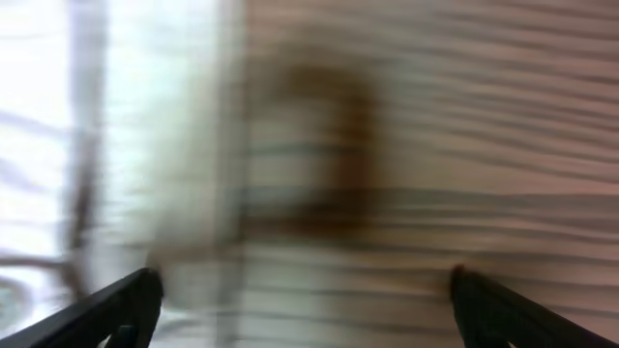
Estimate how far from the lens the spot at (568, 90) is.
8.6 centimetres.

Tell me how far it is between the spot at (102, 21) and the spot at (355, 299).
11.4 centimetres.

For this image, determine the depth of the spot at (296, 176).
9.5 centimetres.

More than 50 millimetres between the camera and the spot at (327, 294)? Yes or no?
Yes.

